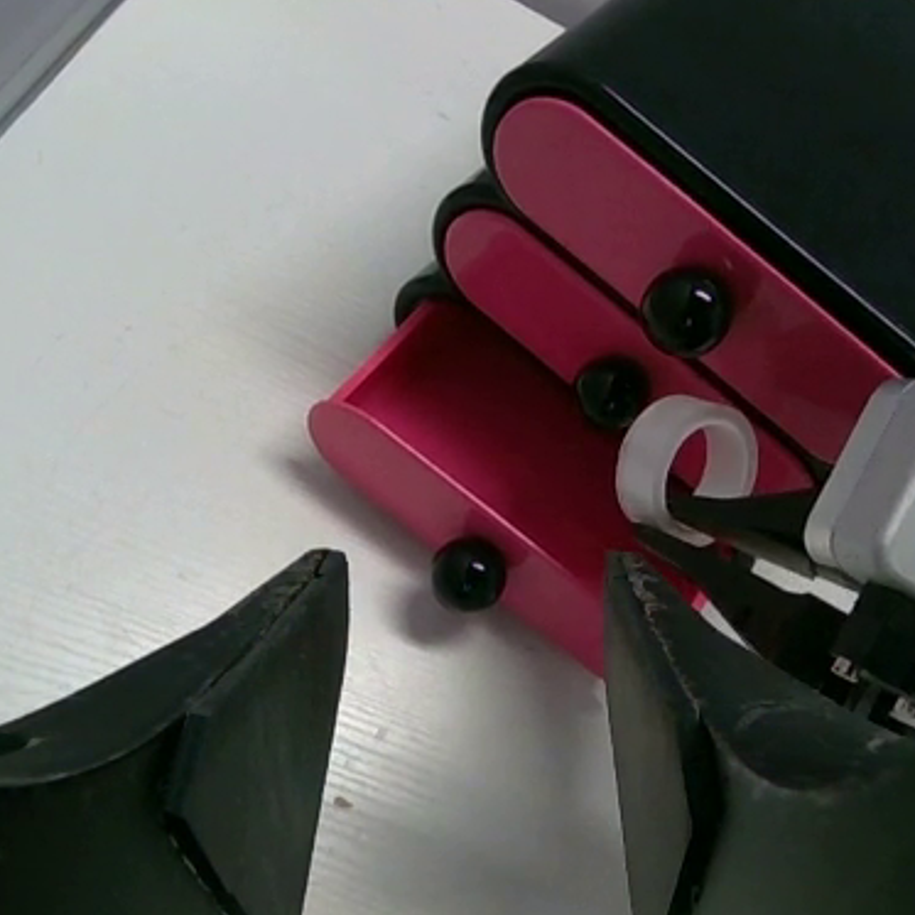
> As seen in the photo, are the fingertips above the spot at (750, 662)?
Yes.
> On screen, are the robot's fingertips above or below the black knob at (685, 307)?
In the picture, the robot's fingertips are below the black knob at (685, 307).
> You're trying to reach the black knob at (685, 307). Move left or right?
For the black knob at (685, 307), it's right.
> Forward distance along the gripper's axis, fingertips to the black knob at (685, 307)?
0.156 m.
